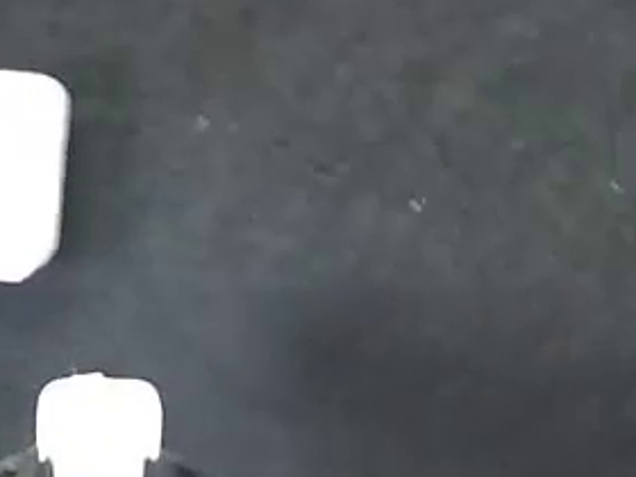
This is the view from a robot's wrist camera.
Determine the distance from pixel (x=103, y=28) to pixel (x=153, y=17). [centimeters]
About 0.8 cm.
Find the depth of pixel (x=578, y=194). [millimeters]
About 169 mm.
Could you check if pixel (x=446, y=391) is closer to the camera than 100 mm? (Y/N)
N.
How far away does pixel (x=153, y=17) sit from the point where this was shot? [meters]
About 0.158 m.
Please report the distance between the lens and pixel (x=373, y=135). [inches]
About 6.5 in.
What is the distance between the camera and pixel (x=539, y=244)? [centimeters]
About 17.0 cm.
